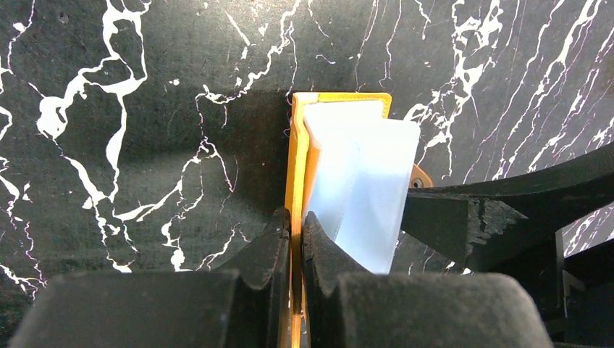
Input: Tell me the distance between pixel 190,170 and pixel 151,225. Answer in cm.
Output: It comes to 4.4 cm.
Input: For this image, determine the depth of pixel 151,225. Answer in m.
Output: 0.191 m from the camera.
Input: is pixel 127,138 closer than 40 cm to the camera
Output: Yes.
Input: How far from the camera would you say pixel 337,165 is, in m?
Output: It's roughly 0.152 m from the lens.
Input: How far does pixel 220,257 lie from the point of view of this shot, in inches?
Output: Its depth is about 8.8 in.
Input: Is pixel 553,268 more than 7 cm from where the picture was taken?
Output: Yes.
